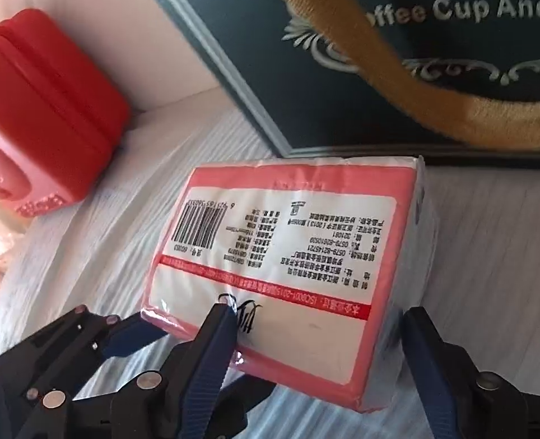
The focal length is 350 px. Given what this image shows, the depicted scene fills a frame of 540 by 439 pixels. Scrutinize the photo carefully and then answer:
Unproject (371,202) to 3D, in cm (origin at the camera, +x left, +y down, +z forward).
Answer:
(-3.2, -0.5, 10.8)

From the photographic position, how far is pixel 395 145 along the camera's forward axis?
15.6 centimetres

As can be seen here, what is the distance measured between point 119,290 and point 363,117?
8.16 inches

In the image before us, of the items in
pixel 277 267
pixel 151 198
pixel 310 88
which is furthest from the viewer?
pixel 151 198

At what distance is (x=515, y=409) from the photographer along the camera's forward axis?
55mm

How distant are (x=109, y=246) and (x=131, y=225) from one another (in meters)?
0.031

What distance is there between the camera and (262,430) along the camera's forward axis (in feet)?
0.441

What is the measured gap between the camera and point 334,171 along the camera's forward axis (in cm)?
11.8

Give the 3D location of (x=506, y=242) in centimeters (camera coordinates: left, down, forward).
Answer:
(-9.8, 1.0, 12.1)

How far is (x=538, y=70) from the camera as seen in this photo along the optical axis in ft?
0.274

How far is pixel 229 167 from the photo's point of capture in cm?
14.6

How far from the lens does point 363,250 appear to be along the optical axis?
0.103m

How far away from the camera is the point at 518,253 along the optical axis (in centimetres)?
11.5

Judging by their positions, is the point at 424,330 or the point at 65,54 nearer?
the point at 424,330

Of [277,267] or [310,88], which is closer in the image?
[277,267]

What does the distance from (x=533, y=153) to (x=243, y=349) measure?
0.143m

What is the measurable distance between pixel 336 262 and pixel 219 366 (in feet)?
0.158

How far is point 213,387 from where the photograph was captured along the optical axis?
90mm

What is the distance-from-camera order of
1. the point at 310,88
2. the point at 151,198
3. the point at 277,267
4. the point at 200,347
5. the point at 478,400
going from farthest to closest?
the point at 151,198
the point at 310,88
the point at 277,267
the point at 200,347
the point at 478,400

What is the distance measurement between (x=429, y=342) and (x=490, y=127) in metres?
0.080

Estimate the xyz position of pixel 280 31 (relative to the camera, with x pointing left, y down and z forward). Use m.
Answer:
(-0.002, -0.075, 0.125)

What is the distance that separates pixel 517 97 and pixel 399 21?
2.06 inches
